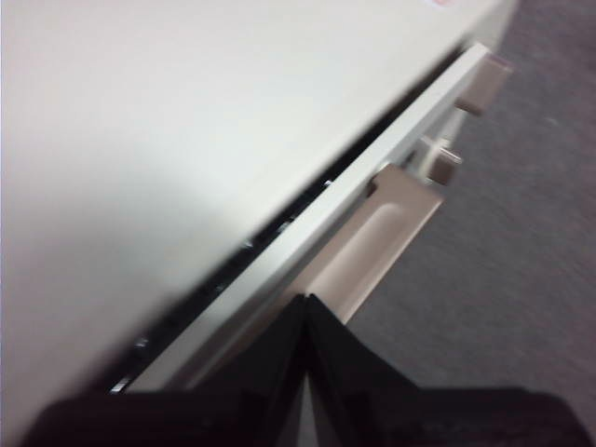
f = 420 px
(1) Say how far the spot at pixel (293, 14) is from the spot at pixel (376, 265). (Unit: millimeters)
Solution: roughly 127 millimeters
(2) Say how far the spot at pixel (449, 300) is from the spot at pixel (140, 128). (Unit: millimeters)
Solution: roughly 271 millimeters
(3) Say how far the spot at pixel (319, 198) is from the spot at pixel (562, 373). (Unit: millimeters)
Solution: roughly 277 millimeters
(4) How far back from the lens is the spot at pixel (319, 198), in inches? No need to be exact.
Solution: It's about 6 inches away.
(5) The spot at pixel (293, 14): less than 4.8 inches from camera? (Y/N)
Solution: N
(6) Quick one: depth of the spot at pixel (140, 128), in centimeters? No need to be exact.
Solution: Roughly 16 centimeters from the viewpoint.
